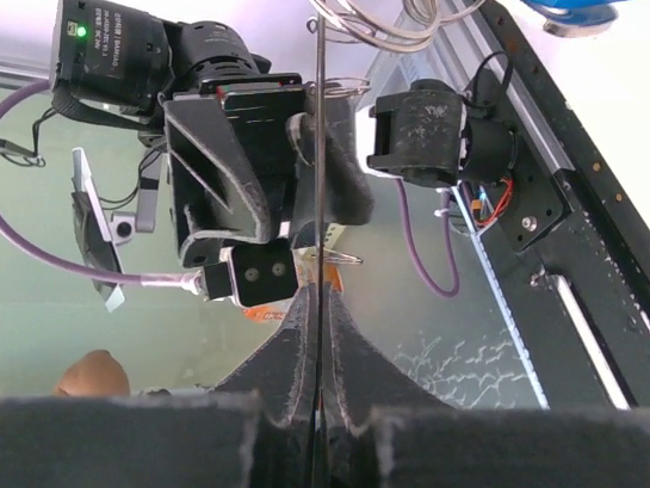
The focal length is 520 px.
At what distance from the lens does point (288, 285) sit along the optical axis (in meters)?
0.321

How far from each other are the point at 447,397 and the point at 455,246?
0.170 meters

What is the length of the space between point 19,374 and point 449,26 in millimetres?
1919

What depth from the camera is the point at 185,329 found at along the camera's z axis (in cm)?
187.4

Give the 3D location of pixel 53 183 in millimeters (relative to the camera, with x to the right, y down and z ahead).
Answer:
(-492, -110, 923)

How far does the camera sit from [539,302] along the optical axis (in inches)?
18.50

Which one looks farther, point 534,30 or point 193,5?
point 193,5

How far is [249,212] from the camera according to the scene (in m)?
0.187

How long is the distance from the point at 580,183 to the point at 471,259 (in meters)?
0.145

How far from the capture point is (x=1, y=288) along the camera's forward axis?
144.7cm

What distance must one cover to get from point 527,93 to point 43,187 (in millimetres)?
838

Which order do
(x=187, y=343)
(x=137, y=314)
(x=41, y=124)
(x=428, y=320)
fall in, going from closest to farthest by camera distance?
(x=428, y=320) → (x=41, y=124) → (x=137, y=314) → (x=187, y=343)

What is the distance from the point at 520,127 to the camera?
0.500 metres

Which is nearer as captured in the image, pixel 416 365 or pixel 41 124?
pixel 416 365

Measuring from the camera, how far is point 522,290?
49.0cm

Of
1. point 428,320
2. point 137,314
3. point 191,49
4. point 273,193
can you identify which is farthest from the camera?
point 137,314

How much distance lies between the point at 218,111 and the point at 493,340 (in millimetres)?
403

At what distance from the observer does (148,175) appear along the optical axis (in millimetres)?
804

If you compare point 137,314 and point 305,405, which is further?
point 137,314

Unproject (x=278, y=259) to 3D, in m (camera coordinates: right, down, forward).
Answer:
(-0.028, 0.009, 0.314)

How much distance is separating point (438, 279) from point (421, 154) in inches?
8.55

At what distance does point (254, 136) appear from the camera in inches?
9.76

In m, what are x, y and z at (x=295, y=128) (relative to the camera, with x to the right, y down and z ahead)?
(-0.014, -0.055, 0.242)
